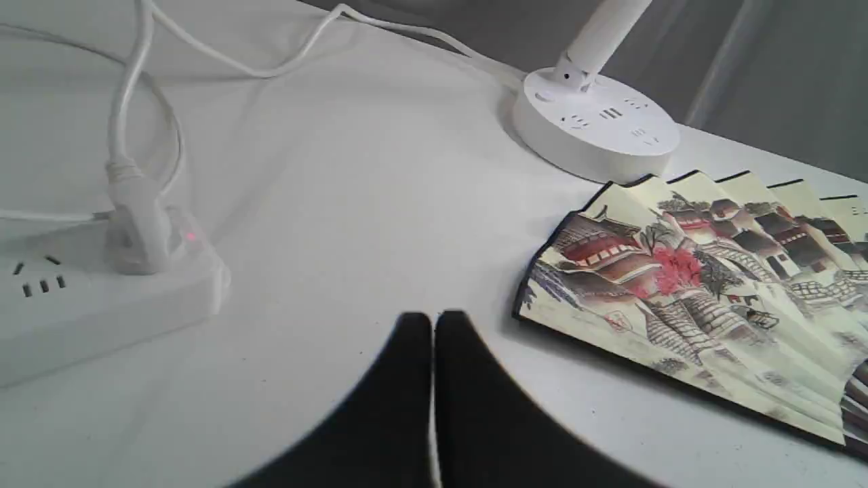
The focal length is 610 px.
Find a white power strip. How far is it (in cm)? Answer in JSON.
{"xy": [79, 310], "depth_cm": 26.4}
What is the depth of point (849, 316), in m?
0.430
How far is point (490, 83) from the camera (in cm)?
60.8
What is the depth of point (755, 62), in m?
1.233
